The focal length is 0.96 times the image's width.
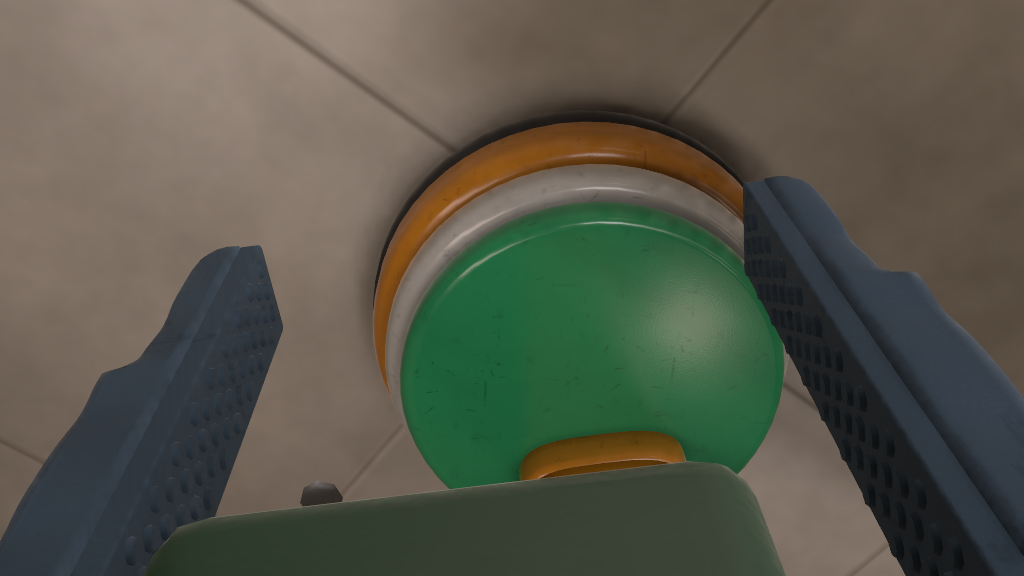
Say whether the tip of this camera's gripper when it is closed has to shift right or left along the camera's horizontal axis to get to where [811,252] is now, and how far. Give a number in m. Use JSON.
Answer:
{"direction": "right", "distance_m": 0.043}

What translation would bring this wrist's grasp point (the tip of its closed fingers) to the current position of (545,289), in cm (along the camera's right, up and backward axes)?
(3.0, -0.7, -67.0)

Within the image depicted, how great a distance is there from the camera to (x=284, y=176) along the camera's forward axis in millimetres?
996

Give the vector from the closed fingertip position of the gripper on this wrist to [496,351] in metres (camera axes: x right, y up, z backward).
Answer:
(-0.013, -0.061, -0.697)

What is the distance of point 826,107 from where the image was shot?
97.8 centimetres

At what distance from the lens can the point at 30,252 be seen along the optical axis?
102.7cm

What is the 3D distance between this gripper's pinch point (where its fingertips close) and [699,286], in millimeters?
692

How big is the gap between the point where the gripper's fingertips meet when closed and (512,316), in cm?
68.2

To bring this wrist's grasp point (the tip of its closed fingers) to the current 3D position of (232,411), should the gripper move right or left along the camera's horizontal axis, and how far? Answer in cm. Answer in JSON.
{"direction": "left", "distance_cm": 3.9}

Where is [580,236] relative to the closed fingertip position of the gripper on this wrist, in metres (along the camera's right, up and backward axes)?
(0.058, 0.038, -0.648)

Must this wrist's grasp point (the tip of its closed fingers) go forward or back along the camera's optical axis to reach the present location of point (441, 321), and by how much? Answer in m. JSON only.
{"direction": "forward", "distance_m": 0.681}

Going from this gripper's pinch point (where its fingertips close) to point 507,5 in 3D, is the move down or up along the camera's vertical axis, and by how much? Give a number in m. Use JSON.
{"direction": "up", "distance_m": 0.261}

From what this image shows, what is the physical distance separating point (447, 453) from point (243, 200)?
338 mm

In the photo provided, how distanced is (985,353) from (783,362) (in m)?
0.800

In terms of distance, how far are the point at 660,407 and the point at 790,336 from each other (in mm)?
768

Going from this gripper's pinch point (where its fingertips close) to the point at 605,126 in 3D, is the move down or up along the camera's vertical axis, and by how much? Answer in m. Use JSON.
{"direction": "up", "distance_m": 0.144}

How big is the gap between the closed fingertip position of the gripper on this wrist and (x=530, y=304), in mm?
676

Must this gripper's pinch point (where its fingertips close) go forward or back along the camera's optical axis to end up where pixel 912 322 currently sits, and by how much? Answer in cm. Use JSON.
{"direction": "back", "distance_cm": 5.1}

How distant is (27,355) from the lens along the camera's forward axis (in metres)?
1.085

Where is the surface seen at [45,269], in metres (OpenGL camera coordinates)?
(-0.493, 0.020, -1.037)
